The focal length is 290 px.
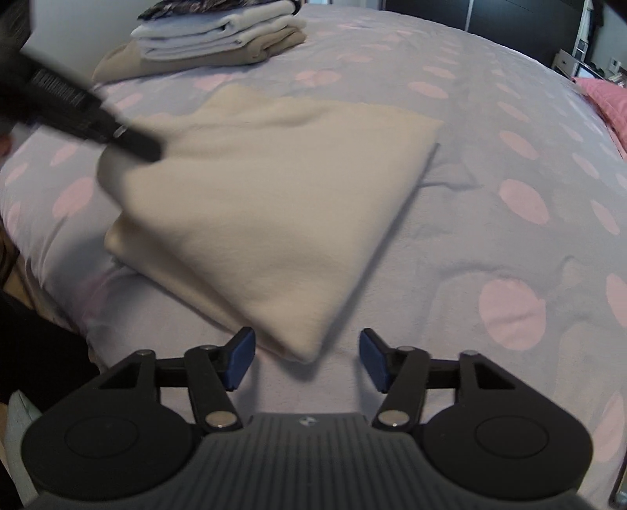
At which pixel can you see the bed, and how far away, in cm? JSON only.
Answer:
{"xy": [489, 204], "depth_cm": 25.3}

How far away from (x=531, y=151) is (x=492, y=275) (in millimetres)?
280

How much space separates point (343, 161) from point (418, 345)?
14.6 centimetres

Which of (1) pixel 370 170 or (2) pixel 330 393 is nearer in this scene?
(2) pixel 330 393

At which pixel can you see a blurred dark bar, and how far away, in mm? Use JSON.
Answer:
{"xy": [90, 117], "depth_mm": 115}

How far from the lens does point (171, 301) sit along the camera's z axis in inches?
7.81

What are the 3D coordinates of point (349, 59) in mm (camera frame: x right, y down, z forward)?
(77, -403, 472)

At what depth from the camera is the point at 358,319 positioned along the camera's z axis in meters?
0.19

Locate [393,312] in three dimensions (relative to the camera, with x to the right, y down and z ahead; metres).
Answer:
(0.057, 0.033, 0.194)

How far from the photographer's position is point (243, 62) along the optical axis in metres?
0.44

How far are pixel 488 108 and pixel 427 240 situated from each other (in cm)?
37.2

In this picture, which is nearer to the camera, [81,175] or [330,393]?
[330,393]

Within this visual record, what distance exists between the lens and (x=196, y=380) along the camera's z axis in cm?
7.2

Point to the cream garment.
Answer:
(274, 204)

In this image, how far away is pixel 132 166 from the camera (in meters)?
0.16

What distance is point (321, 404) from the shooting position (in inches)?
6.44

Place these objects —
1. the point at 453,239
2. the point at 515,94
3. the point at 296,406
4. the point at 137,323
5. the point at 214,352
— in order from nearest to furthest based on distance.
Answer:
1. the point at 214,352
2. the point at 296,406
3. the point at 137,323
4. the point at 453,239
5. the point at 515,94

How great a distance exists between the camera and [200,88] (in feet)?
1.32

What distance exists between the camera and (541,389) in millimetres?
153

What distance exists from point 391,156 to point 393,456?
22.7cm
